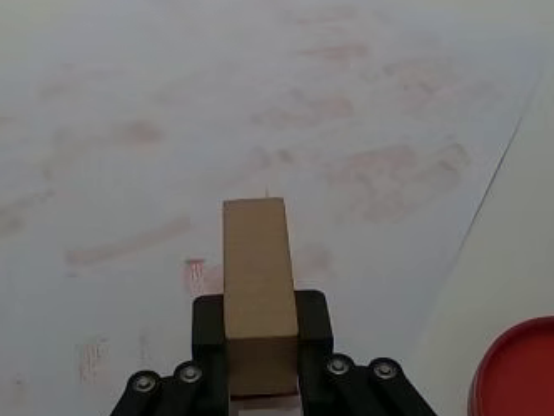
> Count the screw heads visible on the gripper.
There are four screw heads visible.
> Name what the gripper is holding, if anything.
A brown rectangular block
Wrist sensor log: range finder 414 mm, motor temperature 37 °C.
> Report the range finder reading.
414 mm
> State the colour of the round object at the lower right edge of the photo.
The round object is red.
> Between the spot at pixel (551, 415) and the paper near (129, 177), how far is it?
15.9 centimeters
